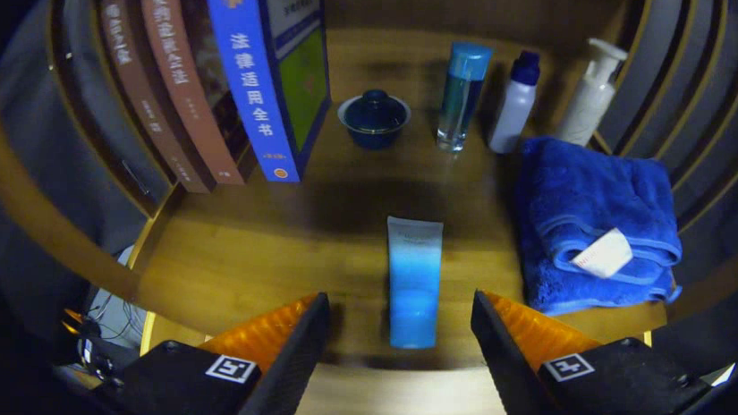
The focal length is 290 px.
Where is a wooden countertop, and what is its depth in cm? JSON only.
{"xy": [244, 255], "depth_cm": 22.0}
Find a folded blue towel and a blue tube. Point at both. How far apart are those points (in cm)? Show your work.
Folded blue towel: pixel (593, 219), depth ~ 18.1 cm
Blue tube: pixel (414, 282), depth ~ 19.6 cm
Offset in the image plane ~ 14.0 cm
Depth offset = 19.6 - 18.1 = 1.5 cm
Total distance = sqrt(offset in the image plane**2 + depth offset**2) = sqrt(14.0**2 + 1.5**2) = 14.1 cm
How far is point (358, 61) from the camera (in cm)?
32.1
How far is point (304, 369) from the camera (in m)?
0.090
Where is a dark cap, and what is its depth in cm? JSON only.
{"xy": [525, 69], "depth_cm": 25.1}
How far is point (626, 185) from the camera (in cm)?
21.3
